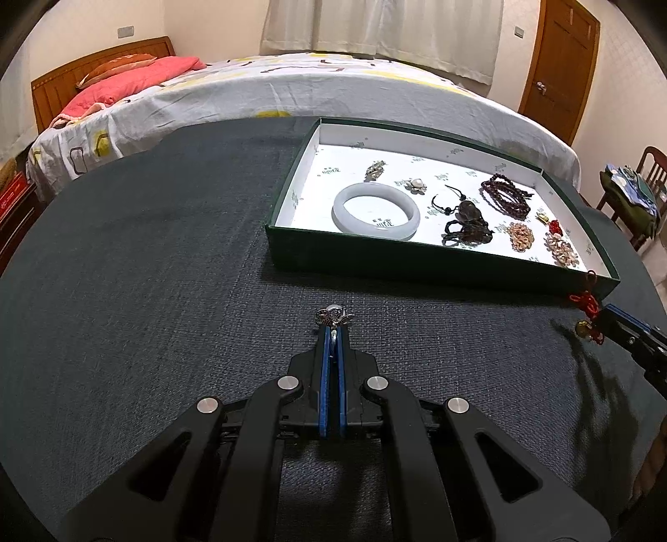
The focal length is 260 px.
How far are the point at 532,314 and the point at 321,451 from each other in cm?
16.9

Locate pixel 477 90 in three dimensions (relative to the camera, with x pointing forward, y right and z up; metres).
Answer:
(1.392, 1.110, 1.384)

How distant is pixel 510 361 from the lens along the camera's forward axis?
0.408 ft

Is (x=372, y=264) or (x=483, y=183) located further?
(x=483, y=183)

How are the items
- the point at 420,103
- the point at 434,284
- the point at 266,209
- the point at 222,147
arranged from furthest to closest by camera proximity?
the point at 420,103 → the point at 222,147 → the point at 266,209 → the point at 434,284

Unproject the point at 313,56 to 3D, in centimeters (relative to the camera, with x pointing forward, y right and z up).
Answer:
(106.4, -11.1, 118.3)

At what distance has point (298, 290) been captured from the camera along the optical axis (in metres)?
0.152

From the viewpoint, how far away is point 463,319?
144 mm

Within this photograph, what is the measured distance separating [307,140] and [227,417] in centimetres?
24.2

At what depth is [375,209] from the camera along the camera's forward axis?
20.6 cm

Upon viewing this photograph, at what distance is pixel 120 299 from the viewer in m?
0.134

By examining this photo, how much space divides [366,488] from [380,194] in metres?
0.213

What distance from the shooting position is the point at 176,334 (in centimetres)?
12.5

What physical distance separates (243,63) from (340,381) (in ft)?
4.381

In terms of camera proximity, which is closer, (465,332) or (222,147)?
(465,332)

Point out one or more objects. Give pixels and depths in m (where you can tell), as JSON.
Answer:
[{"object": "wooden door", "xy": [559, 62]}, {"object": "chair", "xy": [621, 201]}, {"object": "bed", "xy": [292, 92], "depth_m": 0.432}, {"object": "pale jade bangle", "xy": [376, 211]}, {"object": "green tray", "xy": [437, 271], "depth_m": 0.145}, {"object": "dark textured cloth", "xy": [145, 271], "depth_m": 0.151}]

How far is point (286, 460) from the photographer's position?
3.56 inches

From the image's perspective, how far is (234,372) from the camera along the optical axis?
0.381ft
